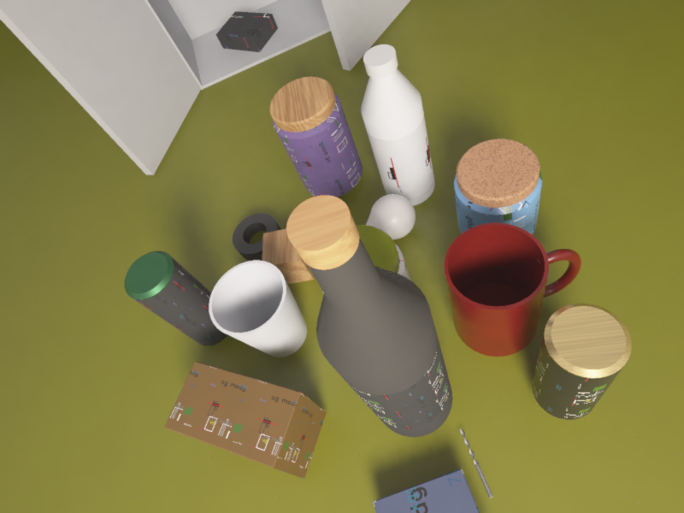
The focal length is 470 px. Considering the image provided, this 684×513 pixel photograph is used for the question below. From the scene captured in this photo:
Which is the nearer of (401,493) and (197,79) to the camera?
(401,493)

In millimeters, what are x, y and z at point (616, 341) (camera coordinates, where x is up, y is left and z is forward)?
(-56, -180, 310)

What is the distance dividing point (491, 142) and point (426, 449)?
300mm

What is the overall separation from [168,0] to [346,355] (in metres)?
0.814

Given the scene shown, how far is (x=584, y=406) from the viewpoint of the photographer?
14.60 inches

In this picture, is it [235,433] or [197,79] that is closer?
[235,433]

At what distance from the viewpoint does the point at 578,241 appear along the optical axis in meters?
0.495

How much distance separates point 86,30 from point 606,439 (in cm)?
73.1

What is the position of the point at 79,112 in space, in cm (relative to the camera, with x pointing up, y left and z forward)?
(27.0, 49.2, 88.6)

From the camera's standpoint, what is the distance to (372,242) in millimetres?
440

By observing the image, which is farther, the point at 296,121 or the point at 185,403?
the point at 296,121

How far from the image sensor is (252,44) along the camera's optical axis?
0.809 m

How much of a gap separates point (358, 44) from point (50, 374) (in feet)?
2.054

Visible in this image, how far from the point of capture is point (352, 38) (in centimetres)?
70.6

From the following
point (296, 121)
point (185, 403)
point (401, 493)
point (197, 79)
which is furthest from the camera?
point (197, 79)

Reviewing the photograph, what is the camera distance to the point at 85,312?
2.061 feet

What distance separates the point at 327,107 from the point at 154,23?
1.239 ft

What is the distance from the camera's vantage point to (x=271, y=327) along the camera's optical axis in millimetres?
441

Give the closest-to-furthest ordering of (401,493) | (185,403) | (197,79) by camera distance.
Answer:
(401,493) → (185,403) → (197,79)

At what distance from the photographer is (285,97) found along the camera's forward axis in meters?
0.530

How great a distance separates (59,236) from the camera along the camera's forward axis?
0.720 m

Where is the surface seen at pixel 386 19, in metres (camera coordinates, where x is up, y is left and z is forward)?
(0.377, -0.071, 0.752)

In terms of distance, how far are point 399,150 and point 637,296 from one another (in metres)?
0.270
